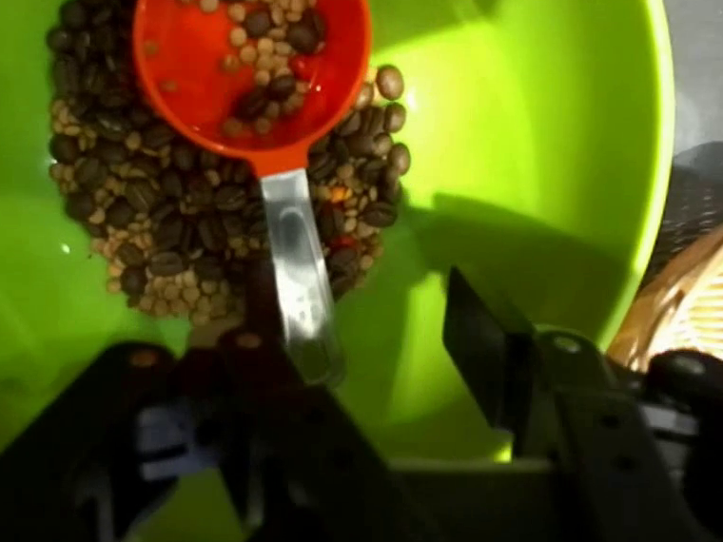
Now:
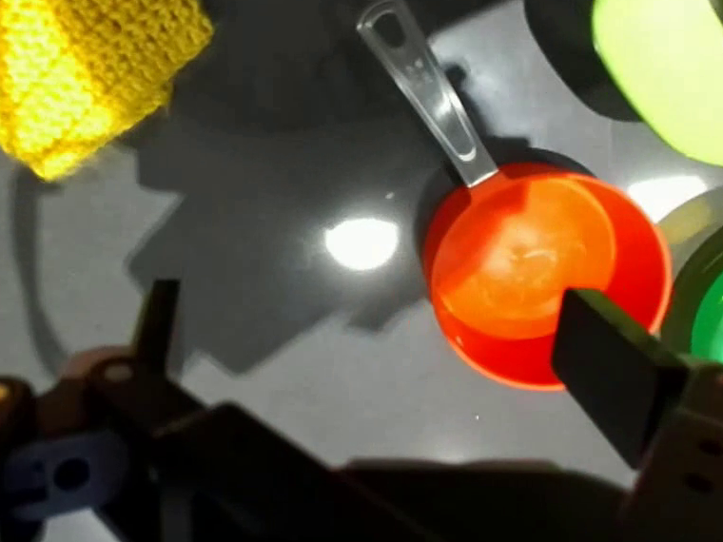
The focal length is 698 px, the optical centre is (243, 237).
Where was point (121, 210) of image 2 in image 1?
out of view
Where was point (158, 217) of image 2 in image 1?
out of view
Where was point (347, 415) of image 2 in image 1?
out of view
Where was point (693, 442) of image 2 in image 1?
on the gripper
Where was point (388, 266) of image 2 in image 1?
out of view
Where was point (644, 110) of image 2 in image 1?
out of view
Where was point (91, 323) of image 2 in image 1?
out of view
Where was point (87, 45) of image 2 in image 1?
out of view
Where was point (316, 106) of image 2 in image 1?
out of view
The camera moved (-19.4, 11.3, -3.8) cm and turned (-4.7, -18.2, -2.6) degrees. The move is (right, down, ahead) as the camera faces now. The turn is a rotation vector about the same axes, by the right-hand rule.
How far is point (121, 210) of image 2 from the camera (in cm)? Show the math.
In image 1: out of view, so can't triangulate
Depth by eye ≈ 34.1 cm
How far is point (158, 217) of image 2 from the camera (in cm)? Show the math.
In image 1: out of view, so can't triangulate
Depth by eye ≈ 33.9 cm
